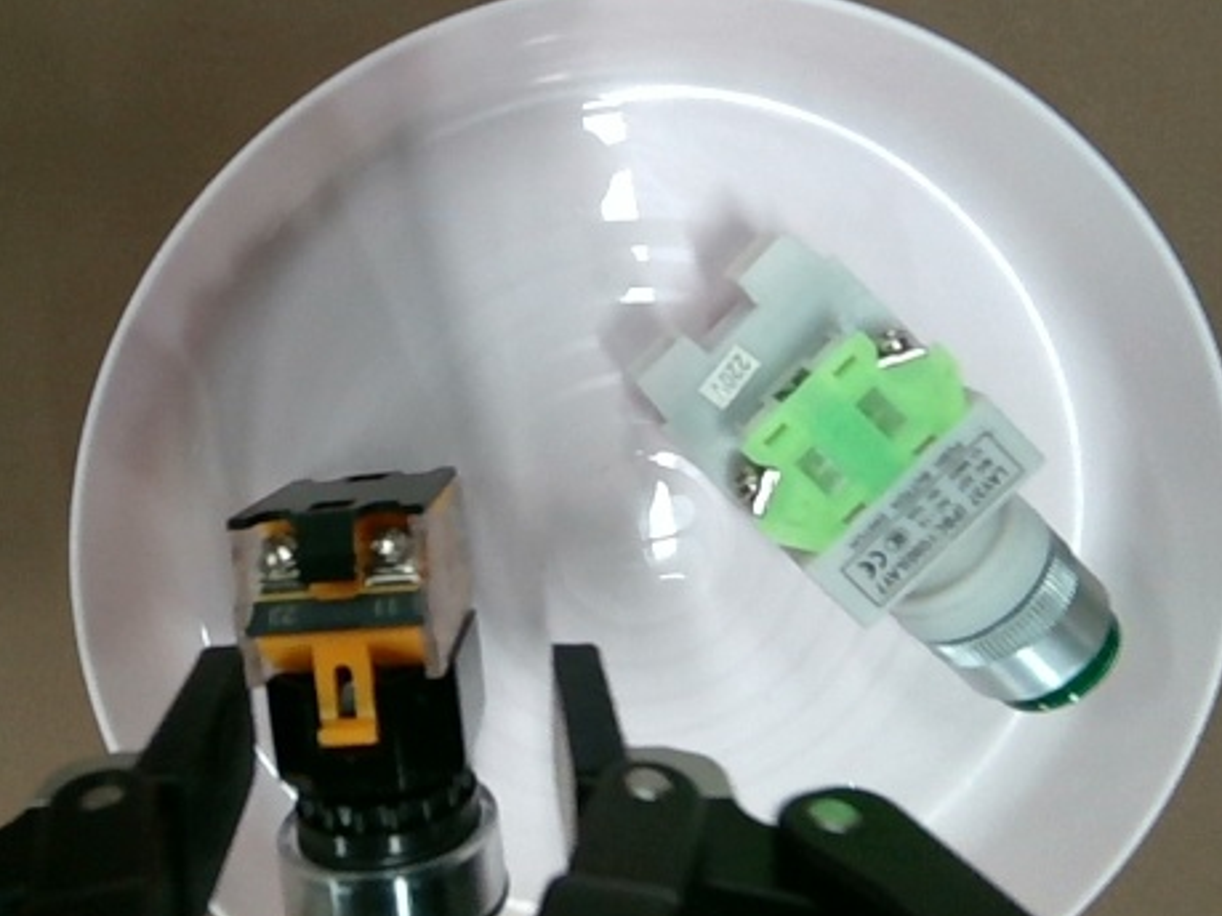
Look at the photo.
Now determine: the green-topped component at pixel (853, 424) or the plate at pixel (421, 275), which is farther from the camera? The more distant is the plate.
